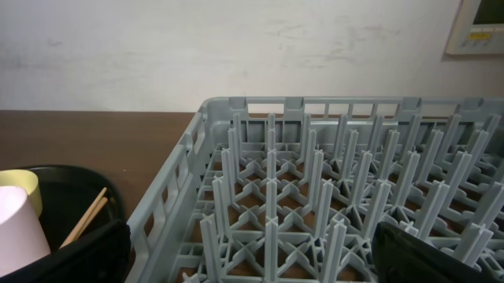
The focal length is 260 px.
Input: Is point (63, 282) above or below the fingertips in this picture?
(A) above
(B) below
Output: (B)
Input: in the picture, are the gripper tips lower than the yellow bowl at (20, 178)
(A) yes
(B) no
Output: (A)
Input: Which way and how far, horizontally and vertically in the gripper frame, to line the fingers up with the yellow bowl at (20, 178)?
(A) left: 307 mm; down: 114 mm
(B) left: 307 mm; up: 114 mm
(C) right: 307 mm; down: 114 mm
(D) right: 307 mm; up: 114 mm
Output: (A)
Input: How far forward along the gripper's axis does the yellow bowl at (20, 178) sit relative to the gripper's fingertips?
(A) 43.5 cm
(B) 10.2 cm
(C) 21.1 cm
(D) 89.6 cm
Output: (C)
